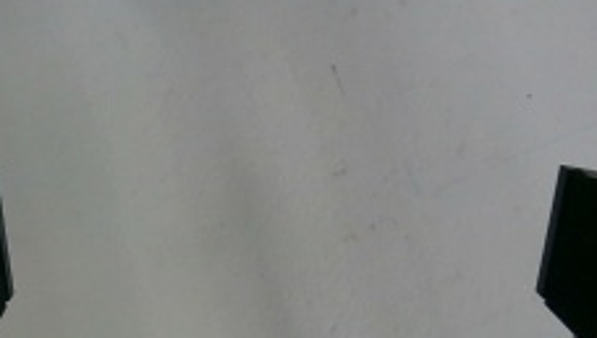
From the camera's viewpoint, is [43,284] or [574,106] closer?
[43,284]

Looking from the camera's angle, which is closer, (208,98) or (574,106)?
(208,98)

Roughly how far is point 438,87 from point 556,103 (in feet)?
0.169

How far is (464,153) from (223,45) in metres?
0.113

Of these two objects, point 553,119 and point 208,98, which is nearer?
point 208,98

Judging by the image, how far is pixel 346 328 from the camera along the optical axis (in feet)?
0.797

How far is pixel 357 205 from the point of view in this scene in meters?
0.247

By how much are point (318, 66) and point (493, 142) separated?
0.082m

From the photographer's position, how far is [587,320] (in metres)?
0.096

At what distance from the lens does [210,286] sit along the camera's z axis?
0.236 m

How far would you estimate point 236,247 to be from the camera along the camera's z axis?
23.8 cm

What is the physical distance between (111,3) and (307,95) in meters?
0.095

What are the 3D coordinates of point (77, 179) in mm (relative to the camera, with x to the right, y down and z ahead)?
(-94, 5, 230)

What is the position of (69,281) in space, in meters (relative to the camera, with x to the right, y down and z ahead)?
(-0.095, 0.047, 0.227)

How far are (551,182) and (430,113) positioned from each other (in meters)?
0.058

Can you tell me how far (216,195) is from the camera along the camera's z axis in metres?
0.239

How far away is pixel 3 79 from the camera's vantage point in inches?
9.00

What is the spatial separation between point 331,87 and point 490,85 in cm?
6.9

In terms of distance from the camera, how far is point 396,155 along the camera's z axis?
25.2 centimetres

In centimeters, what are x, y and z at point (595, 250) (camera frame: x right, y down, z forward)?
(4.4, 1.2, 9.4)

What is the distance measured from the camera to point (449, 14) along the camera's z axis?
260mm
